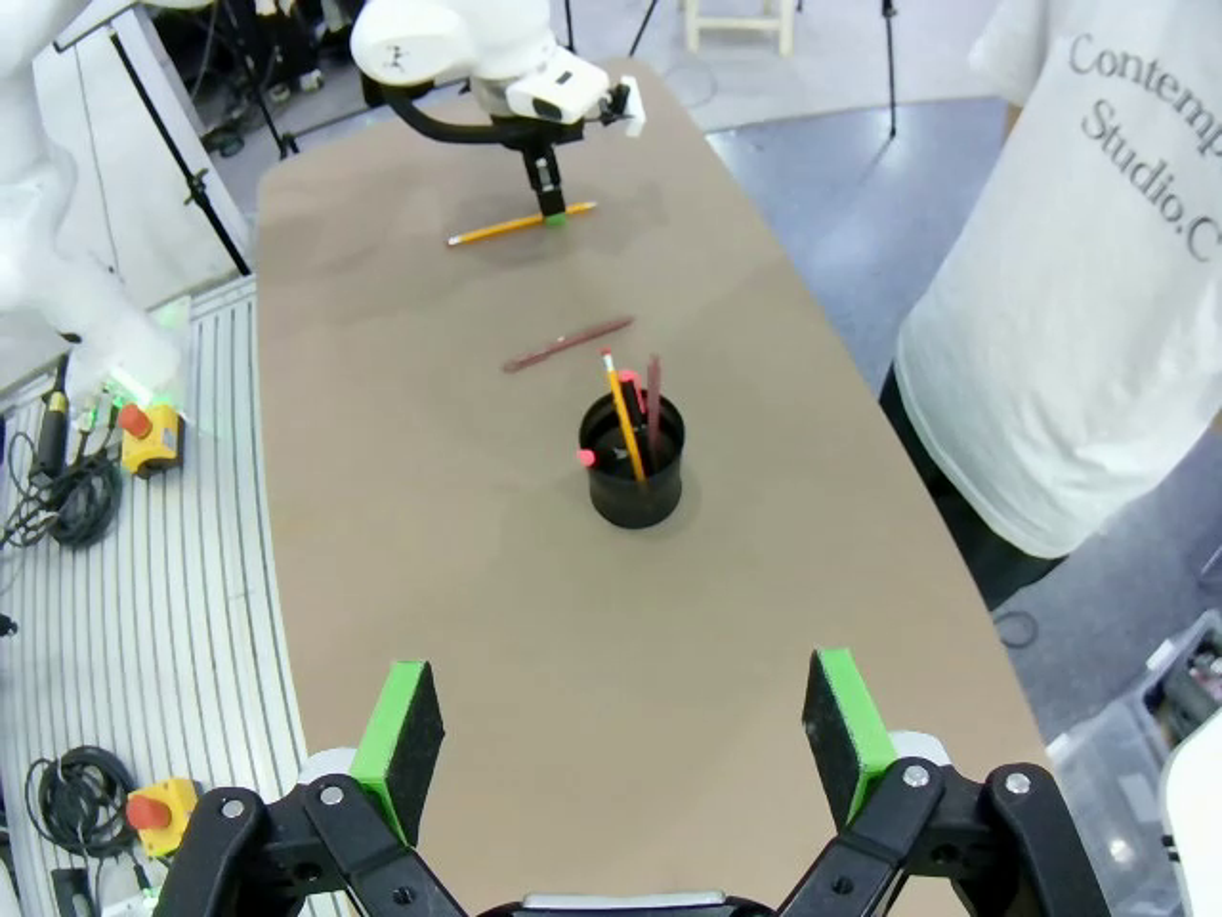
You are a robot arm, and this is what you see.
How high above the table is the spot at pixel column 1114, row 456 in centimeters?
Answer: 7.5
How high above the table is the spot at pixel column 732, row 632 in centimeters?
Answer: 0.0
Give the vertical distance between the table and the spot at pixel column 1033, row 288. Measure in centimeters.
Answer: 14.7
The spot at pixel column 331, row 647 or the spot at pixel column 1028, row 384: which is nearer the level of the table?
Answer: spot at pixel column 331, row 647
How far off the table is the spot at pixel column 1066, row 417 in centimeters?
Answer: 7.9
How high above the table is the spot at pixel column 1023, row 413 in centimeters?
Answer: 4.7
